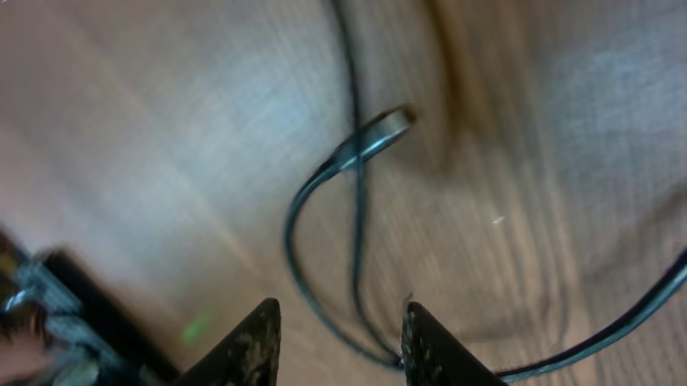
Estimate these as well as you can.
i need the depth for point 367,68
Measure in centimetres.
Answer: 12.0
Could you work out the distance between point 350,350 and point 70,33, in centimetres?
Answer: 22.8
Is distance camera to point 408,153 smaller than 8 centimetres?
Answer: no
